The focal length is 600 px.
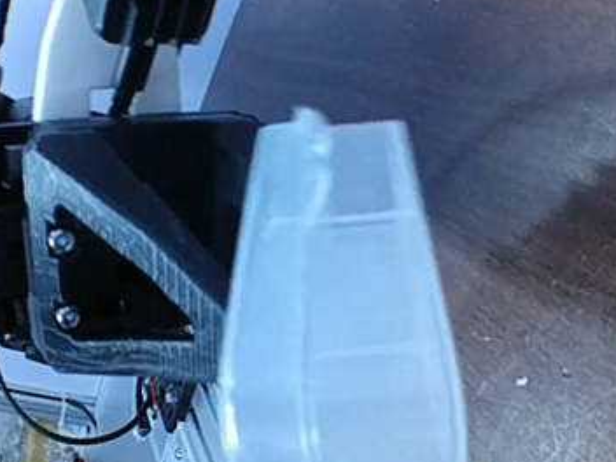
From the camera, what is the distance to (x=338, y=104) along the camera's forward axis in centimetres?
34.9

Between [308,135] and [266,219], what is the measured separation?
22mm

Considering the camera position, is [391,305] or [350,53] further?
[350,53]

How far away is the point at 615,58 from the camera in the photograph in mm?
180

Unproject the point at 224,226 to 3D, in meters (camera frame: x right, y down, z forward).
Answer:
(-0.025, -0.001, 0.180)

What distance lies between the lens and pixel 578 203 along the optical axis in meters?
0.186

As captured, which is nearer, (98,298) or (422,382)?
(422,382)

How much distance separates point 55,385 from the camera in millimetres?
742

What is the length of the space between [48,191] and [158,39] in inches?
2.12

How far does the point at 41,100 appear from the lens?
0.525 ft

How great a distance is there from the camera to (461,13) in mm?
264

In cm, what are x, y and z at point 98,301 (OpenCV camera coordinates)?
(-5.4, 1.9, 14.8)

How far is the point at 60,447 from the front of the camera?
31.94 inches

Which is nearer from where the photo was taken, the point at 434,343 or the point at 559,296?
the point at 434,343

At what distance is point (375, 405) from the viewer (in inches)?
2.43

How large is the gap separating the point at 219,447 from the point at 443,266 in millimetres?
237

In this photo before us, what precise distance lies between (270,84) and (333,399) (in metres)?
0.417

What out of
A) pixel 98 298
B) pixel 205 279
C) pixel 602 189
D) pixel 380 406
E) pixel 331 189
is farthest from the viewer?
pixel 602 189

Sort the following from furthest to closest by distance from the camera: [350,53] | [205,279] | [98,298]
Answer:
[350,53] → [98,298] → [205,279]

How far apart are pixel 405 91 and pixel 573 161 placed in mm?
119

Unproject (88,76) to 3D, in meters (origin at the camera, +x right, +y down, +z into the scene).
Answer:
(-0.065, -0.044, 0.162)

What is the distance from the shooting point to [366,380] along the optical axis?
63mm

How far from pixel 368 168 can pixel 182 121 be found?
0.309ft
